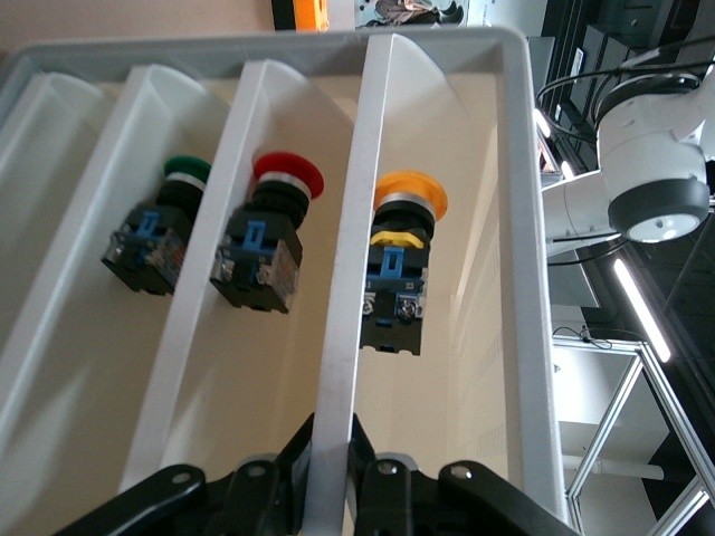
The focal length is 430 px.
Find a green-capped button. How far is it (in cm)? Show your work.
Location: (163, 223)
Opposite edges: (133, 290), (175, 156)
Apparent size = √((175 - 133)² + (290 - 156)²) = 140 px
Real size ≈ 8.0 cm
Depth = focal length · real size / apparent size = 430 · 8.0 / 140 = 24.6 cm
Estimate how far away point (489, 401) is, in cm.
19.5
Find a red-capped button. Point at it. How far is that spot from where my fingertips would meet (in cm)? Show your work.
Where the fingertips would meet: at (333, 436), depth ≈ 16.4 cm
Red-capped button: at (275, 228), depth ≈ 20.0 cm
Ahead = object depth - fingertip depth = 20.0 - 16.4 = 3.6 cm
Right of the fingertips ≈ -2.9 cm
Down from the fingertips ≈ -8.3 cm
Total distance = √(ahead² + right² + down²) = √(3.6² + (-2.9)² + (-8.3)²) = 9.5 cm
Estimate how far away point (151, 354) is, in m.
0.25
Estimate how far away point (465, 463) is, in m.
0.12
